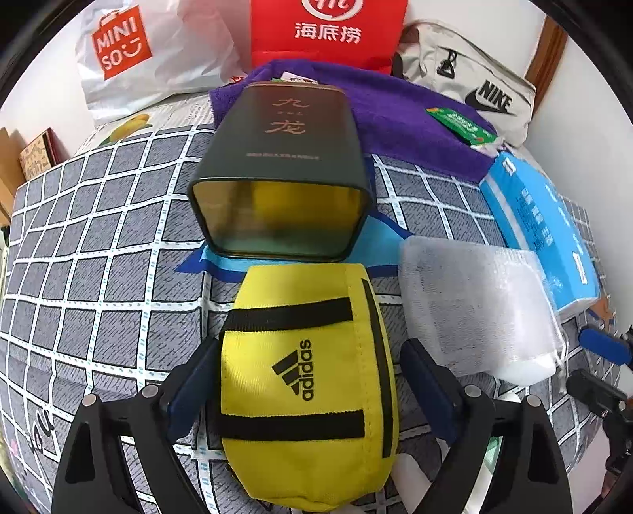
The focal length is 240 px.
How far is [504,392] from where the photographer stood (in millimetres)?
110

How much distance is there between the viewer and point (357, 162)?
98mm

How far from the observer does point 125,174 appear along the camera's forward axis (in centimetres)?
15.2

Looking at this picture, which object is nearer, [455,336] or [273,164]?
[273,164]

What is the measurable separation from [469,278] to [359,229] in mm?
84

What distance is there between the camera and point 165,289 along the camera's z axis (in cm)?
12.1

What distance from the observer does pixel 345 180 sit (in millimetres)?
91

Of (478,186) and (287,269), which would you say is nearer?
(287,269)

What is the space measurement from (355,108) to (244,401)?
0.21 m

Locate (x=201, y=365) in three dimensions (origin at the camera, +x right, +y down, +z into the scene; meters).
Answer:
(-0.044, 0.036, 0.084)

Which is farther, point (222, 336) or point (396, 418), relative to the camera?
point (222, 336)

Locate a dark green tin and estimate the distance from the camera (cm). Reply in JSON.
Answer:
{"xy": [281, 190], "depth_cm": 9.3}

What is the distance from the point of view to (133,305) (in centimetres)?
11.4

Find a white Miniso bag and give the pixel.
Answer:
(150, 51)

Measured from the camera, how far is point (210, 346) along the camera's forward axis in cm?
9.4

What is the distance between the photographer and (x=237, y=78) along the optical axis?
26.9cm

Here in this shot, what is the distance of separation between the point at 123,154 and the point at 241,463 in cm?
25.3

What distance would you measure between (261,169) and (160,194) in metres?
0.11

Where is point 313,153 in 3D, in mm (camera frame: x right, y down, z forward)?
(0, -52, 95)
